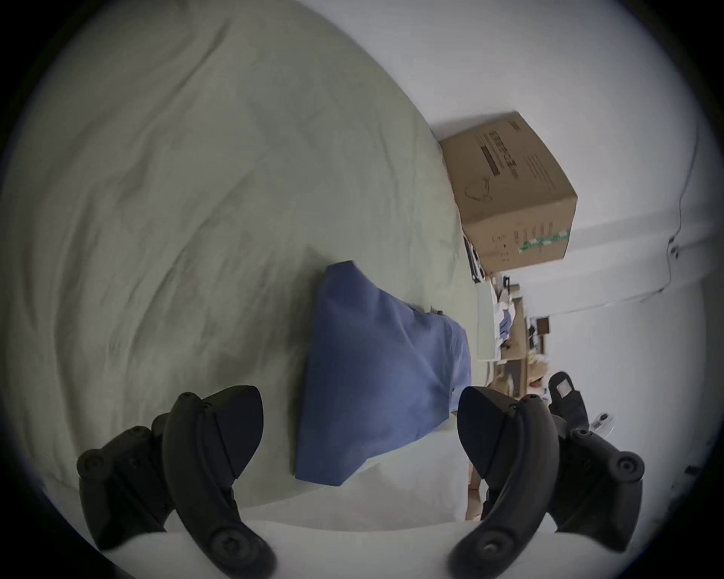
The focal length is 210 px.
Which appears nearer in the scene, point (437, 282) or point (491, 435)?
point (491, 435)

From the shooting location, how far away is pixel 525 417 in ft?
0.16

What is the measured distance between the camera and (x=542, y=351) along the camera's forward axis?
206.4cm

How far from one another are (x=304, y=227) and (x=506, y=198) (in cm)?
82.0

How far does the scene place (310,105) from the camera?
193 millimetres

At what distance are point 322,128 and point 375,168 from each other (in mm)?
99

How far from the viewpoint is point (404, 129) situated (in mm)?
452

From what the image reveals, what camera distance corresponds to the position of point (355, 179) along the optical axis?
233 mm

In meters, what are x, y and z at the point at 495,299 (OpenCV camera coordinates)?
(0.529, 0.036, 0.751)

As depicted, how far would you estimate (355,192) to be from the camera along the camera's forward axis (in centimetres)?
22.8

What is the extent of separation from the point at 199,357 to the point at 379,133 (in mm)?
413

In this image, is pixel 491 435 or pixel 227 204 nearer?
pixel 491 435

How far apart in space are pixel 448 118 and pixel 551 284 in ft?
8.38

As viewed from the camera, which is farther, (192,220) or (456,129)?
(456,129)

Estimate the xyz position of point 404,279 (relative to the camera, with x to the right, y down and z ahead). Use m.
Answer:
(0.056, -0.015, 0.282)

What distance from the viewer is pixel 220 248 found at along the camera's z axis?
4.35 inches

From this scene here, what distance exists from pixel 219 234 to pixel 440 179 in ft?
2.29

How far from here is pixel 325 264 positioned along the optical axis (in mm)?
177

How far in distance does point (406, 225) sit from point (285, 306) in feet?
0.79

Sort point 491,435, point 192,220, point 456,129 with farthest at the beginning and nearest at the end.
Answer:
point 456,129 → point 192,220 → point 491,435

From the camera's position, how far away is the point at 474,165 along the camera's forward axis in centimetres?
77.2

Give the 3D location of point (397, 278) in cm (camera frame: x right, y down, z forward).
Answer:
(4.4, -1.5, 26.7)

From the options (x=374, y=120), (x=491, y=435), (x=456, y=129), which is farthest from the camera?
(x=456, y=129)
